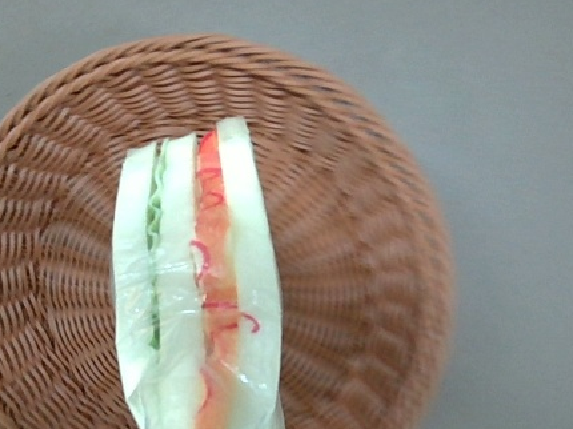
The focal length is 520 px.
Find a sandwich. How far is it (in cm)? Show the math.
Position in the image: (197, 319)
Opposite edges: (117, 354), (281, 347)
Size in pixels = sqrt((281 - 117)^2 + (354 - 347)^2) = 164 px
Physical size ≈ 4.5 cm
Distance = focal length * physical size / size in pixels = 520 * 4.5 / 164 = 14.3 cm
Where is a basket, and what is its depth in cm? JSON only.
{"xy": [356, 279], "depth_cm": 32.5}
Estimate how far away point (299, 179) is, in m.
0.318
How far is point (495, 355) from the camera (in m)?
0.339
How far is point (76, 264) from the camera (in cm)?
34.0
